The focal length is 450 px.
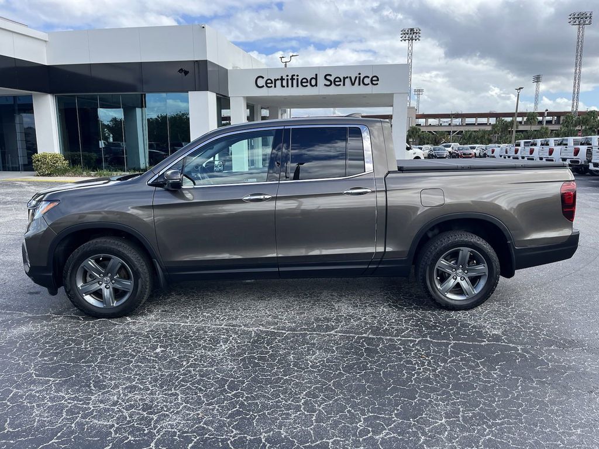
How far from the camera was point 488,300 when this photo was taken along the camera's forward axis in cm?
496

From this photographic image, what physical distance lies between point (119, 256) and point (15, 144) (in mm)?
21888

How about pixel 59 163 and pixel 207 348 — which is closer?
pixel 207 348

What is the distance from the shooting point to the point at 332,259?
4379 mm

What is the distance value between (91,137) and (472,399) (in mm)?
21022

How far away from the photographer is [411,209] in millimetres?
4336

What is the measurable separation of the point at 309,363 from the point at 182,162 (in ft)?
7.26

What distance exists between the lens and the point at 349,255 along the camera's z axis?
14.4ft

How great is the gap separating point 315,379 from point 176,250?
1.85 meters

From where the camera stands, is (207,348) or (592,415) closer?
(592,415)

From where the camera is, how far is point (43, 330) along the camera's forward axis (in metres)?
4.21

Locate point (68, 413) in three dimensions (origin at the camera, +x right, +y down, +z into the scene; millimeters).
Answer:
(-1507, 1229, 2943)

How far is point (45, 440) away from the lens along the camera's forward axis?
2.67 metres

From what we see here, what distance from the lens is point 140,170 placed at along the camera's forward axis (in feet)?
67.8

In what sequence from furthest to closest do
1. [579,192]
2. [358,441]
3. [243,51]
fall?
1. [243,51]
2. [579,192]
3. [358,441]

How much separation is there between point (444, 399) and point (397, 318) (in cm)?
137

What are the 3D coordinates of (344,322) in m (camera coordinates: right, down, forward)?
(0.43, 0.94, 4.32)

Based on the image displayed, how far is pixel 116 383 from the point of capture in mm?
3301

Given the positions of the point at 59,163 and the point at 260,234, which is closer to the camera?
the point at 260,234

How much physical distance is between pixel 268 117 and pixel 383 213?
25.8 m

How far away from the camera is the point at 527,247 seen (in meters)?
4.48

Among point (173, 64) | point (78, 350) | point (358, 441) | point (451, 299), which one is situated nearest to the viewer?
point (358, 441)

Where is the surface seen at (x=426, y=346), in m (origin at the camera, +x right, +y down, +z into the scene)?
(1.08, 1.03, 3.83)
